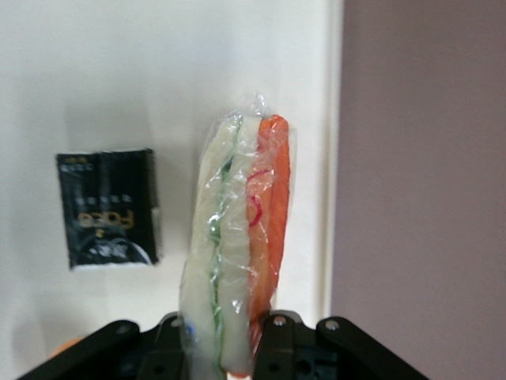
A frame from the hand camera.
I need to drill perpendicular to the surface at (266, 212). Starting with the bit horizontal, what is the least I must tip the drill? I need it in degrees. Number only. 54
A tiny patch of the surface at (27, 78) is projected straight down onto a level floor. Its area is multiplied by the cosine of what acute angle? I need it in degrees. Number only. 0
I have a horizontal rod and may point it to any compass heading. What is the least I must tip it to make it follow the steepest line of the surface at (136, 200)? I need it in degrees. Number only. 6
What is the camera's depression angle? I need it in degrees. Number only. 82
